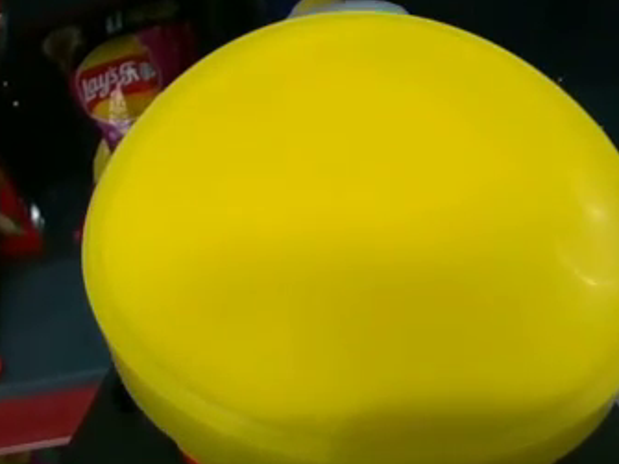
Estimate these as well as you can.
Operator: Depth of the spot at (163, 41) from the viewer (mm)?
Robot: 517 mm.
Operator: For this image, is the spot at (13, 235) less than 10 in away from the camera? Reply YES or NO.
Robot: NO.
